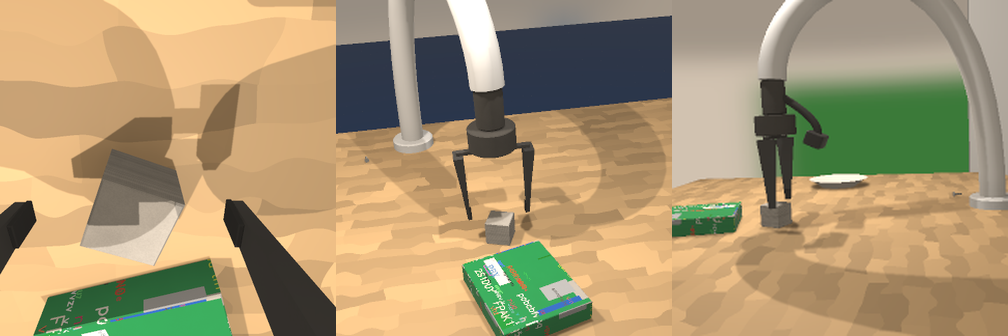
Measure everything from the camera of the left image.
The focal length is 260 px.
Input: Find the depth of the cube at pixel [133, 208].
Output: Roughly 11.7 centimeters.
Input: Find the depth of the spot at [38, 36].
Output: Roughly 11.9 centimeters.
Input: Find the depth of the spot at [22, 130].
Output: Roughly 13.6 centimeters.
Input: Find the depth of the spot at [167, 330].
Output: Roughly 16.8 centimeters.
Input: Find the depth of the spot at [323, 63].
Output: Roughly 13.6 centimeters.
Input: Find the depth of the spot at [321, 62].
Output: Roughly 13.6 centimeters.
